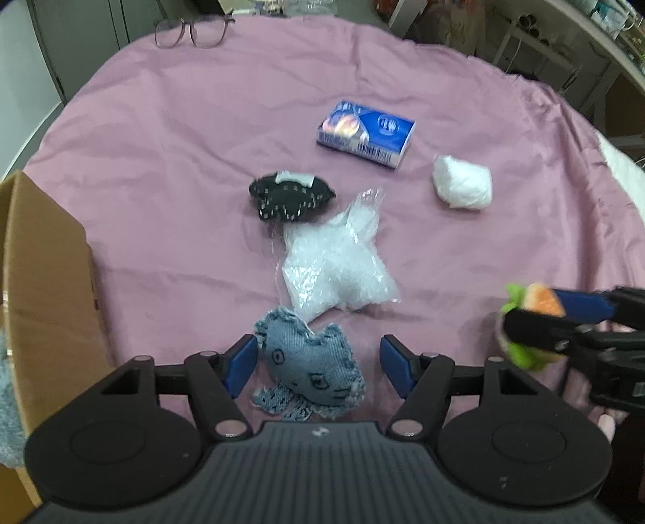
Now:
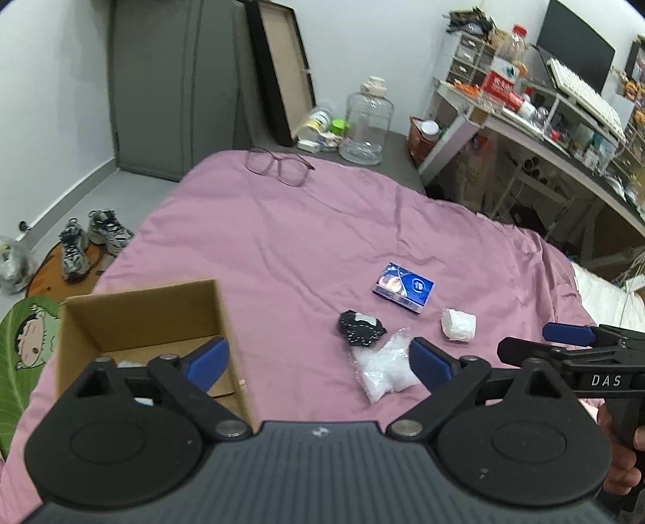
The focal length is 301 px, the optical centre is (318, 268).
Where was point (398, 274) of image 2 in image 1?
[354, 112]
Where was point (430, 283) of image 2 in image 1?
[408, 123]
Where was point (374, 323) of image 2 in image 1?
[309, 183]
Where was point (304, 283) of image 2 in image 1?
[205, 149]
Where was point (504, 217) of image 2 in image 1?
hidden
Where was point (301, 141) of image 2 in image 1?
[236, 12]
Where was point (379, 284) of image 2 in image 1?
[323, 129]
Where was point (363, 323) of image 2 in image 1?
[288, 185]
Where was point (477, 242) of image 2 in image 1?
[473, 84]
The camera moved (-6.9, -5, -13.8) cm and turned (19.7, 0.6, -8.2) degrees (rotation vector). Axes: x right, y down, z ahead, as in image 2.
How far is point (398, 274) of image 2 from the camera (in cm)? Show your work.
Match in image 1: (354, 112)
Lens distortion: too large to triangulate
Depth ≈ 40.3 cm
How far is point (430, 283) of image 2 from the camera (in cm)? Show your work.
Match in image 1: (408, 123)
Lens distortion: too large to triangulate
Depth ≈ 39.7 cm
